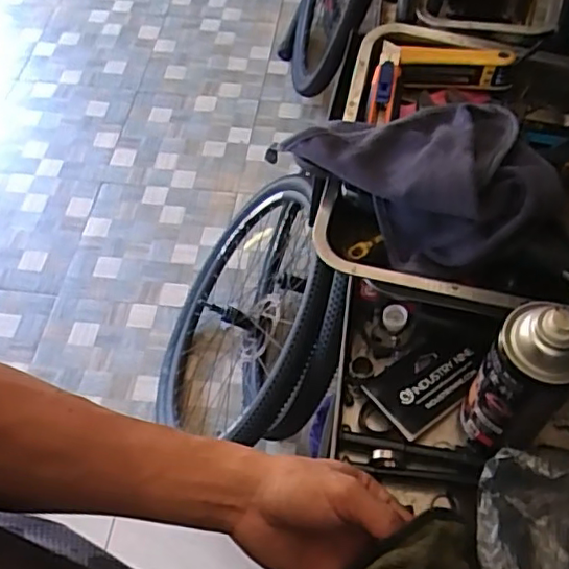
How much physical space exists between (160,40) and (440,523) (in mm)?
2181

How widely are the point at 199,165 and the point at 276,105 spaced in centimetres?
32.5

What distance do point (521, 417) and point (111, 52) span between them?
2.155m

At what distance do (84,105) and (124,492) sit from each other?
1.929m

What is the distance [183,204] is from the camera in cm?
187.2

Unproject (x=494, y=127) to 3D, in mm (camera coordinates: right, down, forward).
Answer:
(189, -140, 568)

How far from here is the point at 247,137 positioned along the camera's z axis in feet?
6.628

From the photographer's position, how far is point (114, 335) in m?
1.645

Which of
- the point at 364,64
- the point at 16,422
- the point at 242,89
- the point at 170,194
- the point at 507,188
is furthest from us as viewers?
the point at 242,89

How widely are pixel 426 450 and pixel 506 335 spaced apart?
0.147 metres

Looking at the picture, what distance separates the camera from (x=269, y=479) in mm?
411

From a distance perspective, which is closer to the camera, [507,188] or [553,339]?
[553,339]

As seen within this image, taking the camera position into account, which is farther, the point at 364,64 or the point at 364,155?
the point at 364,64

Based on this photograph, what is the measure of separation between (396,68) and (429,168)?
0.153 metres

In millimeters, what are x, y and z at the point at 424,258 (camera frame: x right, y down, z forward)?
(120, -22, 538)

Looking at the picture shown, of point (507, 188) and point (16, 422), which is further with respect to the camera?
point (507, 188)

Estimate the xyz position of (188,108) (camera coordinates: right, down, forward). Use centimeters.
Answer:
(-30.0, -55.9, 209.2)

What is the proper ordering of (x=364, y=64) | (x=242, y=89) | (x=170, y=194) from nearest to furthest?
1. (x=364, y=64)
2. (x=170, y=194)
3. (x=242, y=89)

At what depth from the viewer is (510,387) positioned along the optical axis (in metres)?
0.428

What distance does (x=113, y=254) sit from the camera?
1.772 meters

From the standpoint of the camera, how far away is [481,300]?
1.727 feet

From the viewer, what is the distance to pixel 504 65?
616mm

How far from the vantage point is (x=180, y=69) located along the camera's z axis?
2196mm
